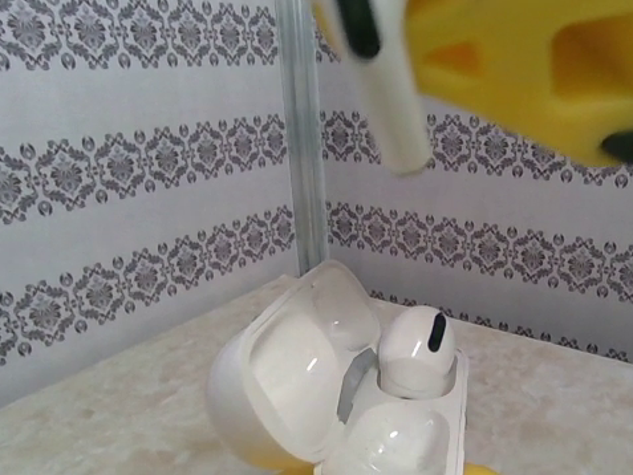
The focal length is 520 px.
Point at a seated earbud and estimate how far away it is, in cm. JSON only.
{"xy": [418, 344], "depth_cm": 9.9}
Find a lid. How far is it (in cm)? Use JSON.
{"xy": [276, 378], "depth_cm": 7.5}
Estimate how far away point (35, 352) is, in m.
0.540
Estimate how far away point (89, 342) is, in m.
0.588
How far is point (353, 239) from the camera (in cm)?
81.2
